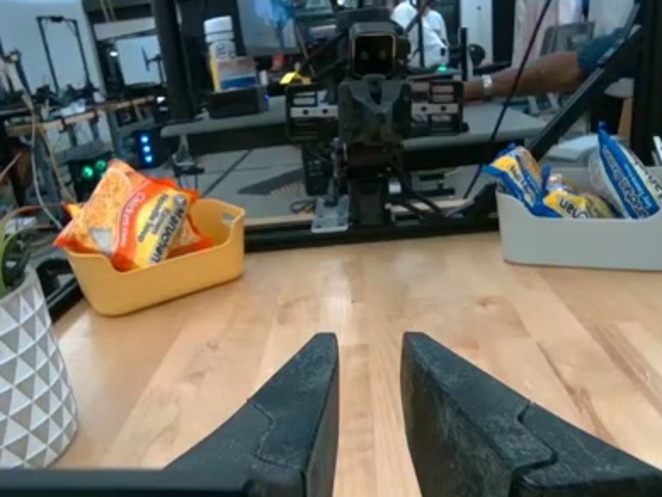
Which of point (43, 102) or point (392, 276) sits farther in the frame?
point (43, 102)

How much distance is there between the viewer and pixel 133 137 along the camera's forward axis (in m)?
5.173

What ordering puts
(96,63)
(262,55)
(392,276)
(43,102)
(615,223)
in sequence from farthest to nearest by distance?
1. (96,63)
2. (43,102)
3. (262,55)
4. (392,276)
5. (615,223)

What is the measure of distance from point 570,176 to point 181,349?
0.488m

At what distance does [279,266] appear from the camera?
2.298 feet

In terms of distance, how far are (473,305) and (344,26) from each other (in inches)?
13.17

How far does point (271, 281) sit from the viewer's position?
652 mm

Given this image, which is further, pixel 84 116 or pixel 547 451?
pixel 84 116

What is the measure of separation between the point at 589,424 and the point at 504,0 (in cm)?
507.0

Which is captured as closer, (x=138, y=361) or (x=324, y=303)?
(x=138, y=361)

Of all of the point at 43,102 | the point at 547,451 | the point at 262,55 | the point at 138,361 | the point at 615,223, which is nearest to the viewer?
the point at 547,451

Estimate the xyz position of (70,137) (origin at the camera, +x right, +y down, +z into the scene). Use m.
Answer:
(-2.340, -0.999, 4.937)

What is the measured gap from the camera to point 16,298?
0.341m

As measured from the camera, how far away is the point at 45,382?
1.182ft

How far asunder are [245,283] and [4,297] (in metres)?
0.338

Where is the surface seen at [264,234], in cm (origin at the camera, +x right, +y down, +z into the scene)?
(-9.6, -2.0, 79.2)

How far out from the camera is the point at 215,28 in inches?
44.50

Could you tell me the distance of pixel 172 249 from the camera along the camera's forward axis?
64.9cm

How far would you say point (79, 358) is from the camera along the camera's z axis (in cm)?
51.7

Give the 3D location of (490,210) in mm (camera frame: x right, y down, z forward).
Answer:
(213, -51, 742)

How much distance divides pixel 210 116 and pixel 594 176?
0.817m

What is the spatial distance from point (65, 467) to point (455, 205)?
0.630 meters

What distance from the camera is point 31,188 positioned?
4.312 metres
